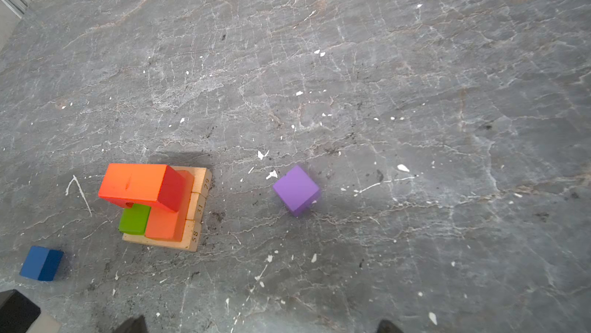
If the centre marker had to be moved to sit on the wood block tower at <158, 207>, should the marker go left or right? left
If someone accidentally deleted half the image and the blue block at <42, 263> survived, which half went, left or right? right
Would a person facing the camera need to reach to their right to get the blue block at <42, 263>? yes
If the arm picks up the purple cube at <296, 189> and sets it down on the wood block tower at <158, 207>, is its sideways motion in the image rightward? no
